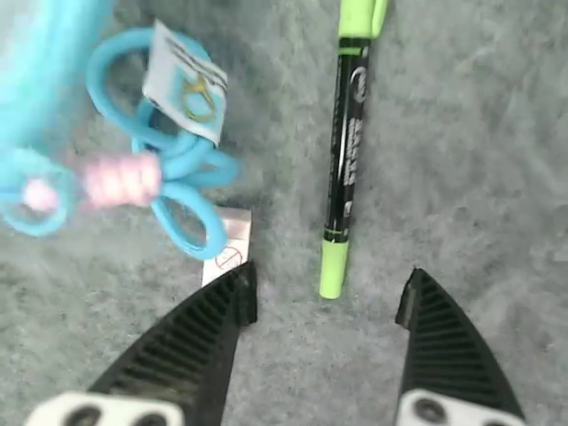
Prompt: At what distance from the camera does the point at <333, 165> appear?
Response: Approximately 5.9 inches.

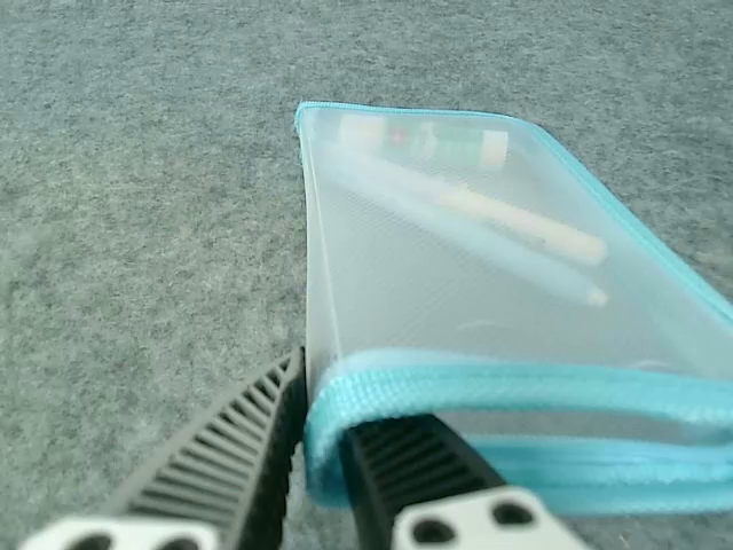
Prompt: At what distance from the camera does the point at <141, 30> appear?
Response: Approximately 11.9 inches.

